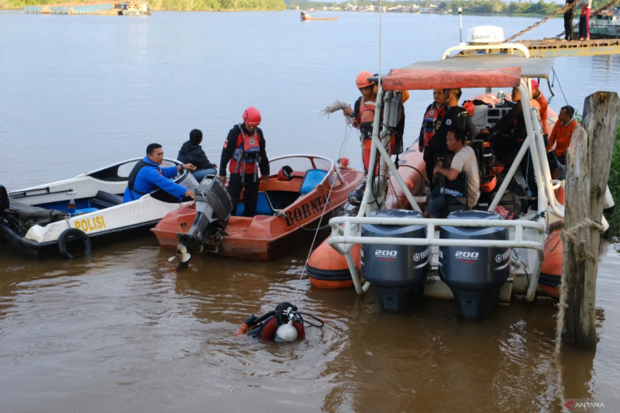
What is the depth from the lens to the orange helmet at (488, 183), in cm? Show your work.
Edges: (488, 175), (488, 193)
Real span across the view ~ 18.8 cm
Span in the image = 193 - 175 = 18 px
Focal length ~ 750 px
Distance from the camera = focal length * real span / span in the image = 750 * 18.8 / 18 = 783.3 cm
